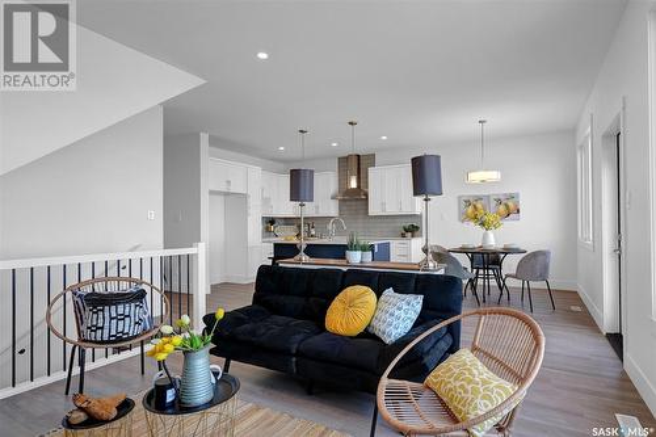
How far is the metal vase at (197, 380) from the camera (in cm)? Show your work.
Edges: (197, 349), (196, 407)
Physical size ≈ 25.3 cm
Size in the image = √((197 − 196)² + (407 − 349)²) = 58 px
Focal length ≈ 370 px
Distance = focal length × physical size ÷ size in the image = 370 × 25.3 ÷ 58 = 161.4 cm
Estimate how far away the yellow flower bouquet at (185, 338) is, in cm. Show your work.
Edges: (146, 355), (224, 309)
Physical size ≈ 40.5 cm
Size in the image = √((224 − 146)² + (355 − 309)²) = 91 px
Distance = focal length × physical size ÷ size in the image = 370 × 40.5 ÷ 91 = 164.7 cm
